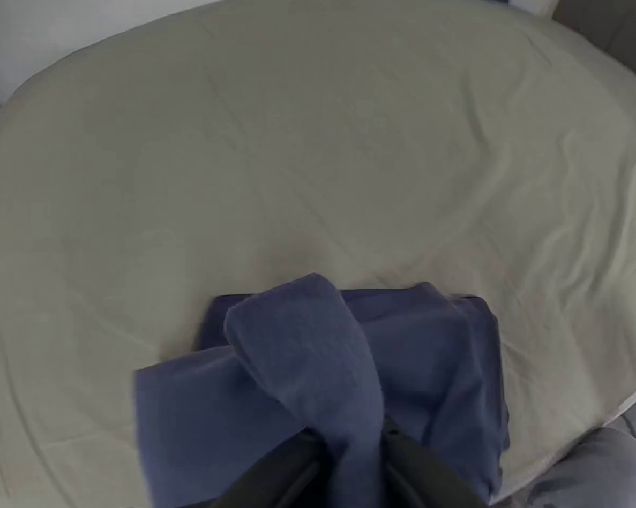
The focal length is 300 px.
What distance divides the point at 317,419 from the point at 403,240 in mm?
182

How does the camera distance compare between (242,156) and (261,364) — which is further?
(242,156)

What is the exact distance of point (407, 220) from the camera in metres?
0.246

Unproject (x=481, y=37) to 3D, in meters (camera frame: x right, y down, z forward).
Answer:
(0.310, -0.459, 0.463)

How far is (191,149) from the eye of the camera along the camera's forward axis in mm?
299

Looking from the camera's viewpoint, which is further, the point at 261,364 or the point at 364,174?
the point at 364,174

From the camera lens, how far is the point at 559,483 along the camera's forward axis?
0.167 metres

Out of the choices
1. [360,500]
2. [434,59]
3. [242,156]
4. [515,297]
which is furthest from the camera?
[434,59]

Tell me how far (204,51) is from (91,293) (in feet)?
1.377

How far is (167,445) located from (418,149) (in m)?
0.317

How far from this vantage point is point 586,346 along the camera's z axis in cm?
18.8

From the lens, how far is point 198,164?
0.941 ft

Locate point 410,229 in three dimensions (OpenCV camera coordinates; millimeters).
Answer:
(75, -21, 241)

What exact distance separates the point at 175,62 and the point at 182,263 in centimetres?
39.9

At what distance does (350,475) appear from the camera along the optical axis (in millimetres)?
71

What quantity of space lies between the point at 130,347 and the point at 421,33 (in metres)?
0.626

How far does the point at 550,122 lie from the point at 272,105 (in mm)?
381

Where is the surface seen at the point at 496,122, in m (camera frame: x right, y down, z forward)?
(0.217, -0.173, 0.316)

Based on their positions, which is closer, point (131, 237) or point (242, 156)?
point (131, 237)

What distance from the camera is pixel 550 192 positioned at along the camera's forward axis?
264 millimetres

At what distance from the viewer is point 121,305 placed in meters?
0.221

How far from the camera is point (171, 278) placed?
230 mm

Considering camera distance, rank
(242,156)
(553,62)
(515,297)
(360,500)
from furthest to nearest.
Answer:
(553,62) → (242,156) → (515,297) → (360,500)
